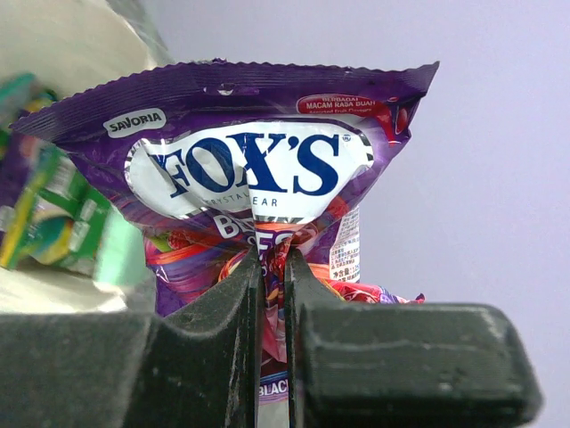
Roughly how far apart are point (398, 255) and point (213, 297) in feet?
1.82

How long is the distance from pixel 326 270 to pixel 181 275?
0.204 ft

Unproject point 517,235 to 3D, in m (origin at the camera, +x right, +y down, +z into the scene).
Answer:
(0.320, 0.034, 0.492)

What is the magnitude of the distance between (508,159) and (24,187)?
0.57 metres

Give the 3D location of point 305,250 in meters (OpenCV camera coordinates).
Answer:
(0.005, 0.016, 0.142)

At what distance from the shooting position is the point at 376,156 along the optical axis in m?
0.12

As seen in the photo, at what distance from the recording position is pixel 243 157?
0.391 ft

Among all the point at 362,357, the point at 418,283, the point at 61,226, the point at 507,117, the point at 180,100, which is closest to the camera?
the point at 362,357

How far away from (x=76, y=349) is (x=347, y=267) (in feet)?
0.46

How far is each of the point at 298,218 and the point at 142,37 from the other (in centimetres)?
76.3

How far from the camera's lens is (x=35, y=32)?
12.23 inches

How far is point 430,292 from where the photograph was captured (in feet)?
1.92

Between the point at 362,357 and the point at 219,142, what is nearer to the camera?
the point at 362,357

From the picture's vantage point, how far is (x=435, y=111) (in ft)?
1.67

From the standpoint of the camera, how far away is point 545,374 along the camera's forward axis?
0.52 metres

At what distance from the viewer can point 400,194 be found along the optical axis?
1.873 ft

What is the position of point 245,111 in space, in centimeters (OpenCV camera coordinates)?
(-1.6, -3.4, 11.9)

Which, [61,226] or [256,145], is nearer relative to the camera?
[256,145]

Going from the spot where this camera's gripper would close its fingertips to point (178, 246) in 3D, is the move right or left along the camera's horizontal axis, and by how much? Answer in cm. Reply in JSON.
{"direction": "left", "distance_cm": 4.3}

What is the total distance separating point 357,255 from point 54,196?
12.31 inches

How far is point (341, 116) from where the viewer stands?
0.12 meters

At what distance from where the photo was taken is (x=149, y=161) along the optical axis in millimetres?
126

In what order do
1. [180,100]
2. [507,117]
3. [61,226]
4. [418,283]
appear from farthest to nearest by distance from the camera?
1. [418,283]
2. [507,117]
3. [61,226]
4. [180,100]

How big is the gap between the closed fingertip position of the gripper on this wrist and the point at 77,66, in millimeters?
337

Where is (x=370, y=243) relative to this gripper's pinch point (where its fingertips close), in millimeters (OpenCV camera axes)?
(144, 41, 474)

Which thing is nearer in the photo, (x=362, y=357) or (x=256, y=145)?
(x=362, y=357)

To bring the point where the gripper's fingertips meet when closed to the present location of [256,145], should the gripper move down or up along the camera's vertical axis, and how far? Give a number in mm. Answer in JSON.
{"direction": "up", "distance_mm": 39}
